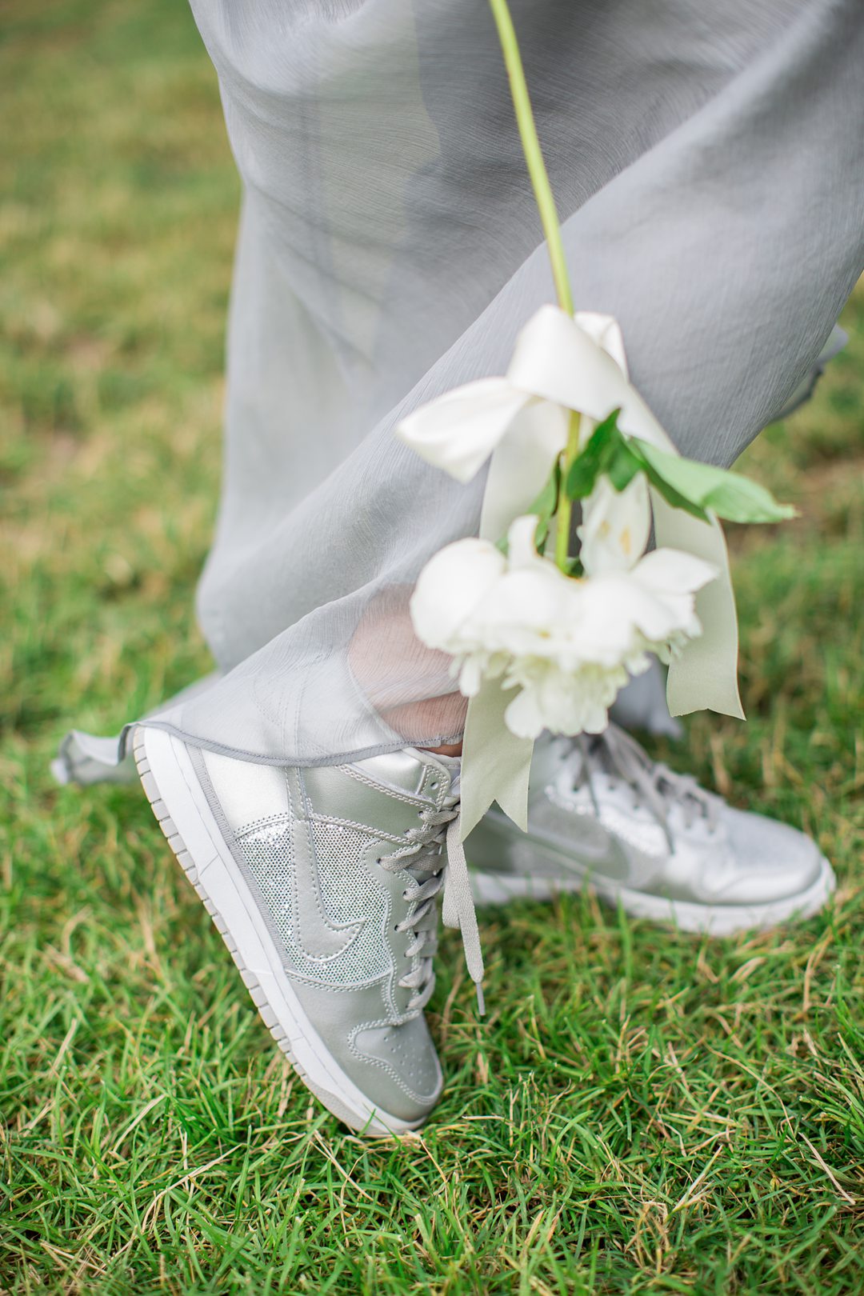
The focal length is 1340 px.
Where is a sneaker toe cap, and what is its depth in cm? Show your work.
Position in the image: (768, 861)
Opposite edges: (730, 844), (818, 882)
Size in pixels = sqrt((818 - 730)^2 + (882 - 844)^2) = 96 px
Physical size ≈ 6.4 cm
Depth = focal length * physical size / size in pixels = 1340 * 6.4 / 96 = 89.3 cm
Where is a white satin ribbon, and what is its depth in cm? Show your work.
Position in the image: (514, 485)
Opposite edges: (526, 827), (542, 310)
Size in pixels = sqrt((542 - 526)^2 + (827 - 310)^2) = 517 px
Physical size ≈ 22.9 cm
Depth = focal length * physical size / size in pixels = 1340 * 22.9 / 517 = 59.4 cm
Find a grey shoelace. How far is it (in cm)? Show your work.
Position in the image: (428, 893)
Opposite edges: (425, 1005), (433, 810)
Size in pixels = sqrt((433 - 425)^2 + (1005 - 810)^2) = 195 px
Physical size ≈ 11.0 cm
Depth = focal length * physical size / size in pixels = 1340 * 11.0 / 195 = 75.6 cm
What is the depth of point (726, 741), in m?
1.032
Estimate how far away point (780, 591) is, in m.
1.163
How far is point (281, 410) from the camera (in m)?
0.905
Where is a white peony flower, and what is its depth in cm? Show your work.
Position in the image: (558, 618)
Opposite edges: (418, 634), (694, 603)
Size in pixels = sqrt((694 - 418)^2 + (634 - 603)^2) = 278 px
Physical size ≈ 11.2 cm
Depth = focal length * physical size / size in pixels = 1340 * 11.2 / 278 = 54.0 cm
